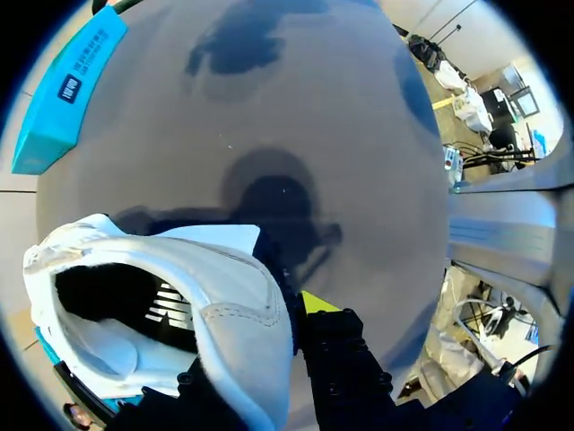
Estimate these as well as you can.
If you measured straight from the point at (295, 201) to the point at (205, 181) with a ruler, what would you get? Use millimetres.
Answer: 99 millimetres.
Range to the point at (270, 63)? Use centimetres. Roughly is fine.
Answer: 18 centimetres.
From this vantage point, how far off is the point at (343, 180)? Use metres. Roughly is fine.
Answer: 0.20 metres.
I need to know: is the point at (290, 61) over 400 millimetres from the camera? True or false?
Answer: False.
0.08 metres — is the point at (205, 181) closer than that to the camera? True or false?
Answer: False.
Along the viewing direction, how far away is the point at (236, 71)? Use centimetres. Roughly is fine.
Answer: 18 centimetres.
